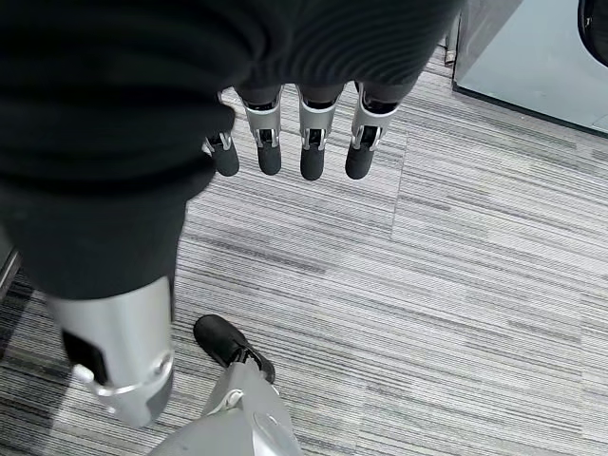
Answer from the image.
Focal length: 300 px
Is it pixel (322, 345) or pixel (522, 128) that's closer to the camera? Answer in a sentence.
Depth-wise, of pixel (322, 345) and pixel (522, 128), the nearer is pixel (322, 345).

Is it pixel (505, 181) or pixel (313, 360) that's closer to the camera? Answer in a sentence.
Depth-wise, of pixel (505, 181) and pixel (313, 360), the nearer is pixel (313, 360).

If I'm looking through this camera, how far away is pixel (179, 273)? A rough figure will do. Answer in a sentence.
Pixel (179, 273) lies at roughly 24 in from the camera.

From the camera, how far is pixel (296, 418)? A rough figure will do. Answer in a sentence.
From where the picture was taken, pixel (296, 418) is about 22 in away.

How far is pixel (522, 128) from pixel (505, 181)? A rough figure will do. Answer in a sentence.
distance from pixel (522, 128) to pixel (505, 181) is roughly 6 in

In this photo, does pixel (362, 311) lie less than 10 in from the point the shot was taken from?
no

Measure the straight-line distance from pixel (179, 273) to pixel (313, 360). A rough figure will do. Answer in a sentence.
The real-world distance between pixel (179, 273) and pixel (313, 360) is approximately 12 in.

